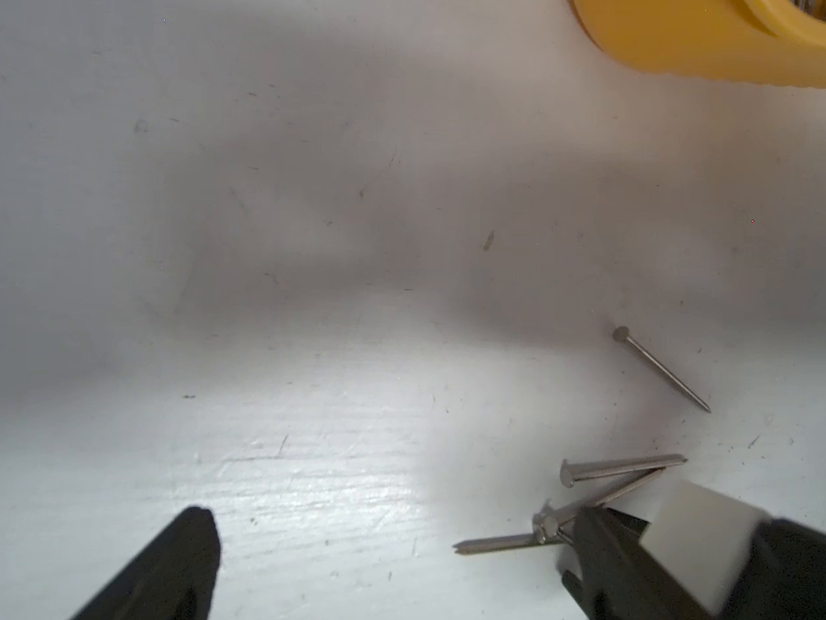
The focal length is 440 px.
**Lining up with the shallow yellow plastic tub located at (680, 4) — what's the left/right and up/down move for the gripper, in inches? Answer in a sentence.**
For the TCP to aim directly at the shallow yellow plastic tub, the required in-plane correction is 3.3 inches to the right and 3.8 inches up.

**How much lateral travel brings the tool tip in line with the nail located at (624, 331), in inches? Answer in a sentence.**
Measured left/right from the fingertips, the nail located at (624, 331) sits 3.8 inches to the right.

**How far forward of the tool tip is the nail located at (624, 331), along the tool axis, in inches? Answer in a sentence.**
Along the gripper's pointing direction, the nail located at (624, 331) lies ahead of the fingertips by 3.9 inches.

**What's the along-axis gap between the gripper tips and the shallow yellow plastic tub, in inches? Answer in a sentence.**
Along the tool axis, the shallow yellow plastic tub sits beyond the tool tip by 3.5 inches.

